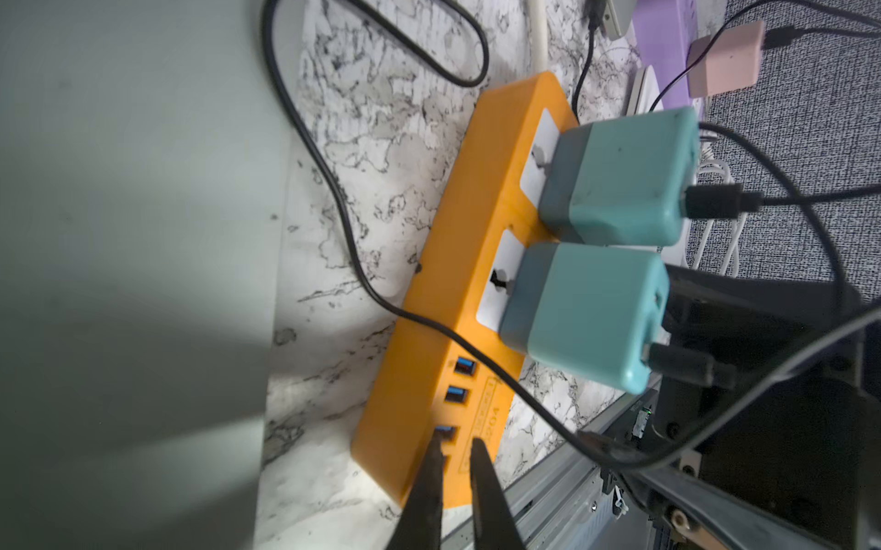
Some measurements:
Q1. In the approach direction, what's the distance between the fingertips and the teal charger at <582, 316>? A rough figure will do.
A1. 0.02m.

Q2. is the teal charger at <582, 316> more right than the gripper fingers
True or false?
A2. True.

